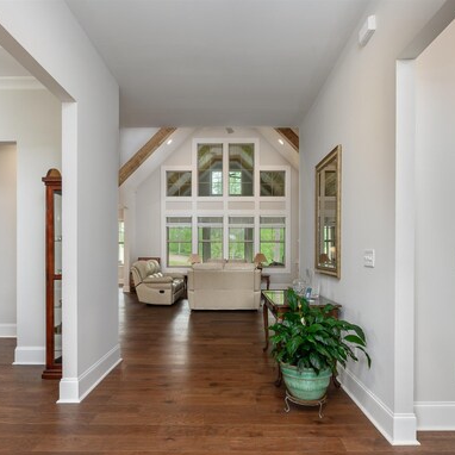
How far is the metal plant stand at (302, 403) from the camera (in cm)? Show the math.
Edges: (283, 400), (324, 406)
True size: about 28.0 cm
Size in the image = sqrt((324 - 283)^2 + (406 - 400)^2) = 41 px
Focal length: about 350 px
Depth = focal length * true size / size in the image = 350 * 28.0 / 41 = 239.0 cm
